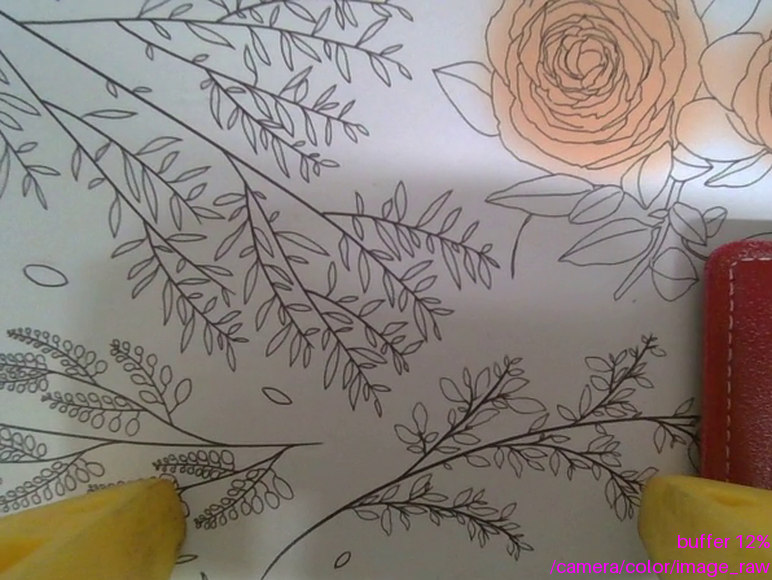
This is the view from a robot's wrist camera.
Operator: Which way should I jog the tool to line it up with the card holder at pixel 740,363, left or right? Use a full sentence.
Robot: With respect to the fingers, the card holder at pixel 740,363 is located on the right.
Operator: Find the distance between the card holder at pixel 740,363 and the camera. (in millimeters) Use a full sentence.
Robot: Judging by eye, the card holder at pixel 740,363 is 90 mm from the camera.
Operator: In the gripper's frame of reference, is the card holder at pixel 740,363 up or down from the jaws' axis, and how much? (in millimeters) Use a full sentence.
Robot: In the wrist camera image, the vertical offset of the card holder at pixel 740,363 from the gripper's pointing line is 24 mm up.
